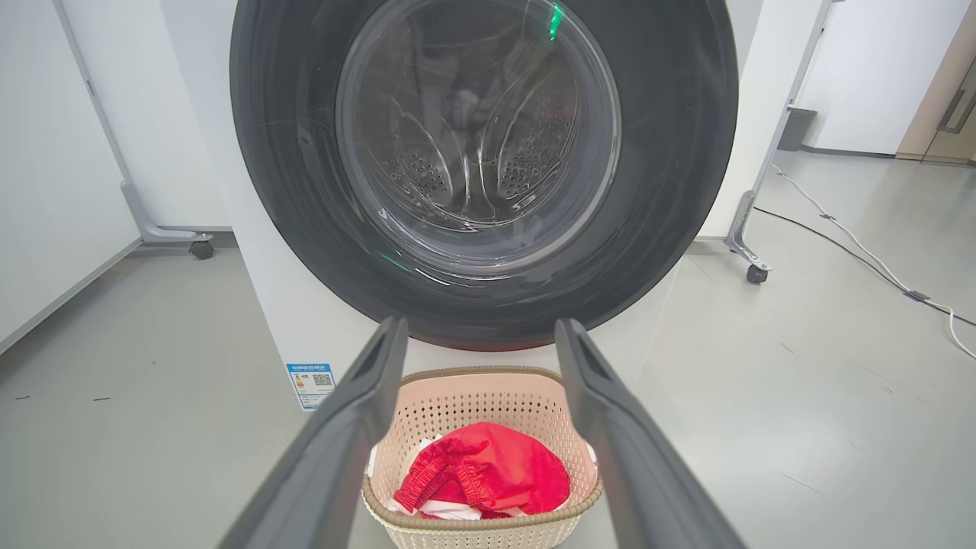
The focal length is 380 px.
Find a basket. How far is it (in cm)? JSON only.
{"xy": [448, 399], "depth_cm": 55.0}
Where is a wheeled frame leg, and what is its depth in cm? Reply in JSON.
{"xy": [757, 273], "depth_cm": 105.1}
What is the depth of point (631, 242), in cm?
39.6
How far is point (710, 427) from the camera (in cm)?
63.9
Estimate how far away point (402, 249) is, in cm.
44.7
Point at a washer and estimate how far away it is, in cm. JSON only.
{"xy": [469, 147], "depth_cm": 43.4}
